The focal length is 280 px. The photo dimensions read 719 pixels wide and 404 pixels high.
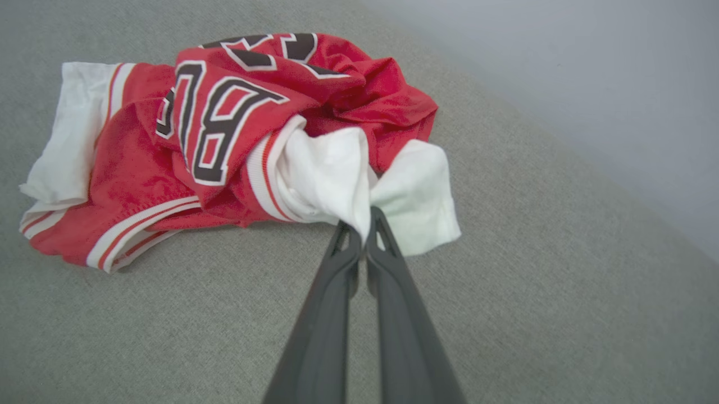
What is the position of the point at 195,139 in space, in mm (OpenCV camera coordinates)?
(-88, -32, 148)

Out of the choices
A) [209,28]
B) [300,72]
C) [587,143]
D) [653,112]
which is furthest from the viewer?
[587,143]

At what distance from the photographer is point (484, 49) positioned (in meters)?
0.426

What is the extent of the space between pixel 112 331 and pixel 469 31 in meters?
0.554

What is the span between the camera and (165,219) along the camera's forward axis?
0.631 ft

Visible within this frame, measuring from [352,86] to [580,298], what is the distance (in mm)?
251

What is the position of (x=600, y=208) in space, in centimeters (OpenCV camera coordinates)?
(23.8, 0.9, 26.0)

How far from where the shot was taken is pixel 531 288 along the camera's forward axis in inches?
8.59

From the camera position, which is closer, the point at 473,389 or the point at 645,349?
the point at 473,389

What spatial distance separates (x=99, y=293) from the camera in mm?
195

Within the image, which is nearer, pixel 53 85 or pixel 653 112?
pixel 53 85

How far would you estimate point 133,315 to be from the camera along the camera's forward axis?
19.1cm

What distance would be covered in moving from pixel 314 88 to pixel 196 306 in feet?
0.573

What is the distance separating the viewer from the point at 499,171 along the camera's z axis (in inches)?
10.12

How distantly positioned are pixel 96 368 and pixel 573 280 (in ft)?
1.229

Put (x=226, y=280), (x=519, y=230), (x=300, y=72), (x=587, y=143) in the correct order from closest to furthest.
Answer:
(x=300, y=72), (x=226, y=280), (x=519, y=230), (x=587, y=143)

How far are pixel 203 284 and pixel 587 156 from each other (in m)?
0.555

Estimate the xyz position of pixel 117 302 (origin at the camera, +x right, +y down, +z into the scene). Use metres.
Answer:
(-0.176, 0.076, 0.194)

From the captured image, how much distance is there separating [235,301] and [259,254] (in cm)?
3.7

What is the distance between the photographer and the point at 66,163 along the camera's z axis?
8.43 inches

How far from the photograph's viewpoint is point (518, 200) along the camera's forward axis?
9.76 inches

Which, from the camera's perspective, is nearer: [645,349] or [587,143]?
[645,349]

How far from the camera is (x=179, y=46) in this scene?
27.2 centimetres
